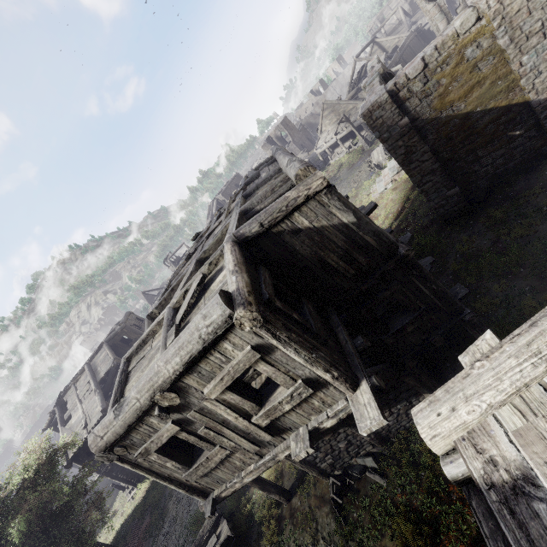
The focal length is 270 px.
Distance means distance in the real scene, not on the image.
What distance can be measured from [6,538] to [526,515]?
22.7 metres

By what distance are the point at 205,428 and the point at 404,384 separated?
19.1 ft

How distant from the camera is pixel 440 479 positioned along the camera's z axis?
286 inches

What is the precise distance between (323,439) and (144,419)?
6.23 metres

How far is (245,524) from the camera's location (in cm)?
1191

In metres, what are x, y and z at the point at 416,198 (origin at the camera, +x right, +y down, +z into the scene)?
(9.65, -5.04, 18.44)

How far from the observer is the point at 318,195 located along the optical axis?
19.0 ft

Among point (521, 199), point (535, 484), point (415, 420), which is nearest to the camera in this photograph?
point (535, 484)

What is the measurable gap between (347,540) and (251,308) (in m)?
8.86

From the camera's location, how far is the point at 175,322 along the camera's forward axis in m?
6.18

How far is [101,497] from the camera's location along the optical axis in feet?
50.4

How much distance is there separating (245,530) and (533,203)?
18039 mm

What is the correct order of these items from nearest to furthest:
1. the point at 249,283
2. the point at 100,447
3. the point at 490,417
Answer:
1. the point at 490,417
2. the point at 249,283
3. the point at 100,447

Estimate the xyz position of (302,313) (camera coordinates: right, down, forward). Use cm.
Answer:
(64, 86, 593)

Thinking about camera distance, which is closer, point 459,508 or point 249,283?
point 249,283

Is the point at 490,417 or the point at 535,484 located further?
the point at 490,417

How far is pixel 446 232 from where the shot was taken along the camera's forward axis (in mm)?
14398

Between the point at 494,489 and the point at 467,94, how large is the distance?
13818 mm

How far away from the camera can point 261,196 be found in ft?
25.9

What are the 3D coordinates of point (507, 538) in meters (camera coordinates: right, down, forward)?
(1.53, 1.73, 1.79)

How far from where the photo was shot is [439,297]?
7035mm

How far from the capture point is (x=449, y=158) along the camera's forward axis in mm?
12602
